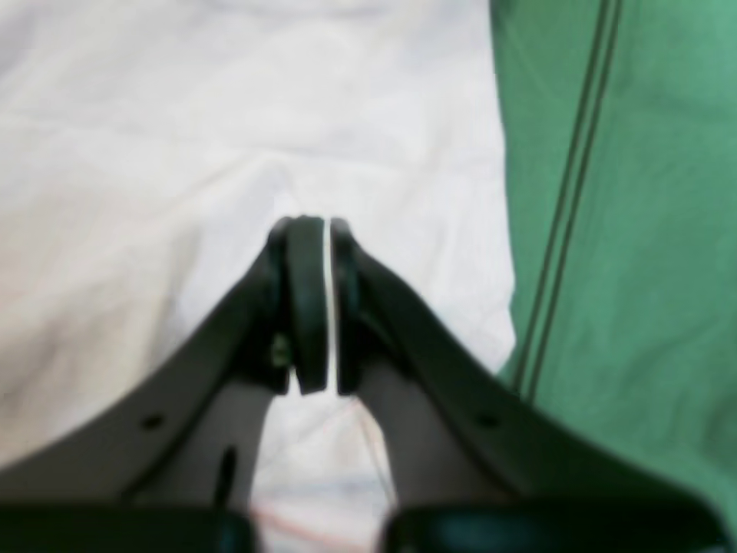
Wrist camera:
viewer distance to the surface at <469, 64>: 19 cm.
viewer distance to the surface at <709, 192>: 21 cm.
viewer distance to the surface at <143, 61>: 18 cm.
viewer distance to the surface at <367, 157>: 19 cm.
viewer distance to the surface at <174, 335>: 18 cm.
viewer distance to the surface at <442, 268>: 19 cm.
